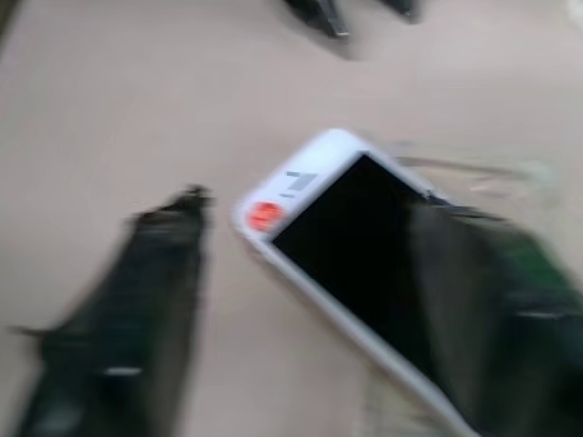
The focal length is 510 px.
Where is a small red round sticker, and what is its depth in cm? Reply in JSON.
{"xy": [264, 214], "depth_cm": 17.4}
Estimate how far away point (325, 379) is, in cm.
14.7
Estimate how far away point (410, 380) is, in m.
0.141
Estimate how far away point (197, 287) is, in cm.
8.3
